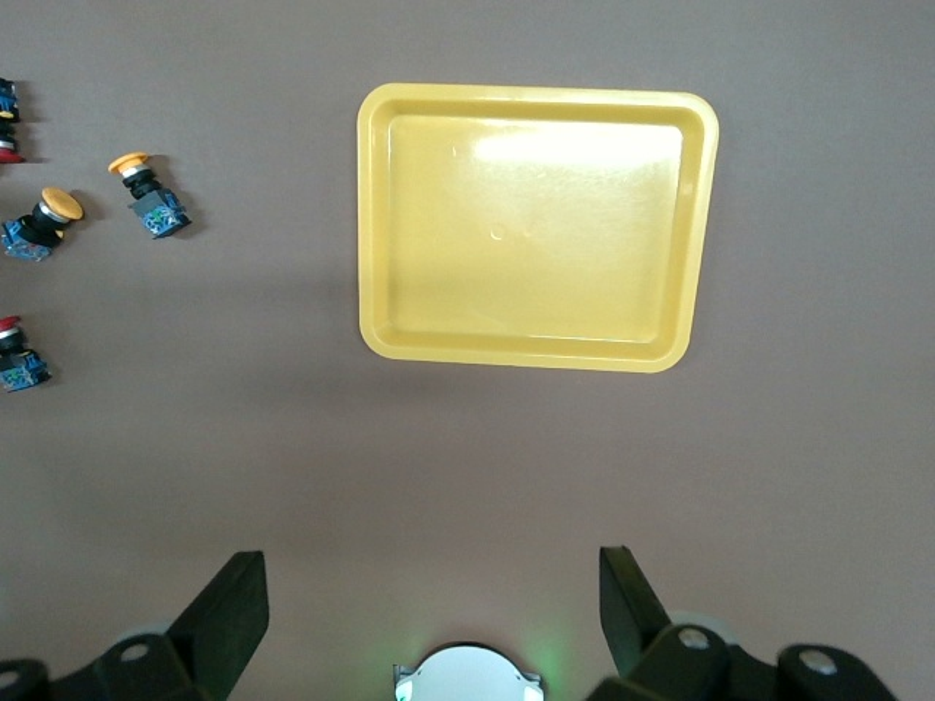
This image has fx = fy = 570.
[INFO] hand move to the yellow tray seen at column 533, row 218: Right 7.7 cm, then up 14.6 cm, then forward 41.7 cm.
